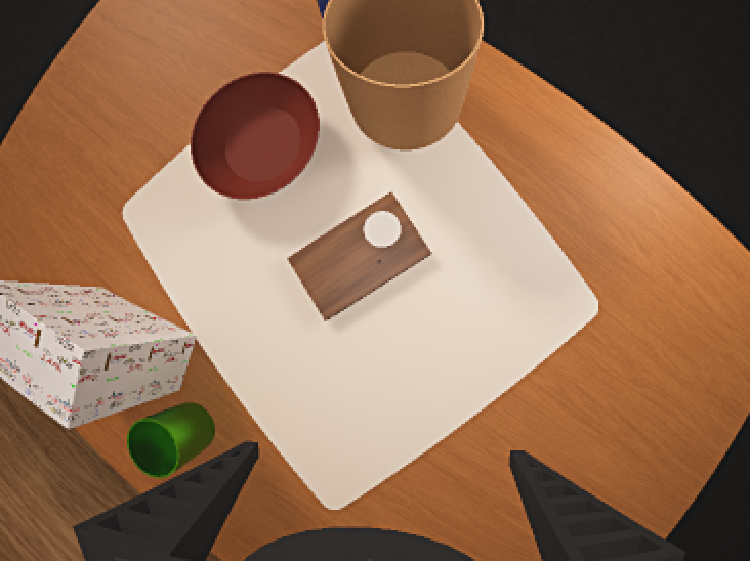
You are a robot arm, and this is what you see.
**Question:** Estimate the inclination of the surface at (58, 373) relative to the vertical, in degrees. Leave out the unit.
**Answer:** 90

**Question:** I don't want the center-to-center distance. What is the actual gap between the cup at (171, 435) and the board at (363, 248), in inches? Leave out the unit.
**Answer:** 7

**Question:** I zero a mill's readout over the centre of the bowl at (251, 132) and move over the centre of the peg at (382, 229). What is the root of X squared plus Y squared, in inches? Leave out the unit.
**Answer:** 7

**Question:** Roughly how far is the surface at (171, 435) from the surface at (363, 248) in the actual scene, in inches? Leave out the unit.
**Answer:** 11

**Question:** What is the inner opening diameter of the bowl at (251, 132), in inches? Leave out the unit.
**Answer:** 6

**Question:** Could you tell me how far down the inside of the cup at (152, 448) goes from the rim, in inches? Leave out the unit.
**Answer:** 4

